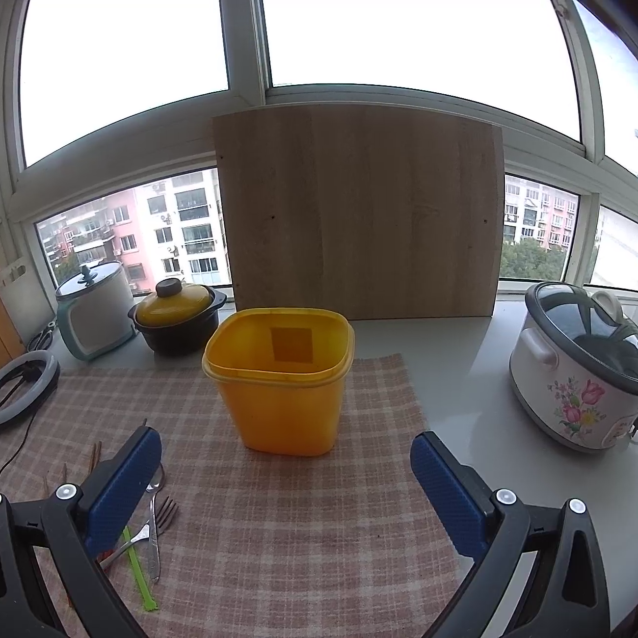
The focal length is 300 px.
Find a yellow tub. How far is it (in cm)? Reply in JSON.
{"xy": [281, 388], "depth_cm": 26.2}
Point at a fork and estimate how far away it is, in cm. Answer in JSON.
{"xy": [166, 511], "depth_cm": 28.6}
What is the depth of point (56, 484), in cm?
30.4
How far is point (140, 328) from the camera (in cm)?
49.0
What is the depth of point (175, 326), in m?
0.479
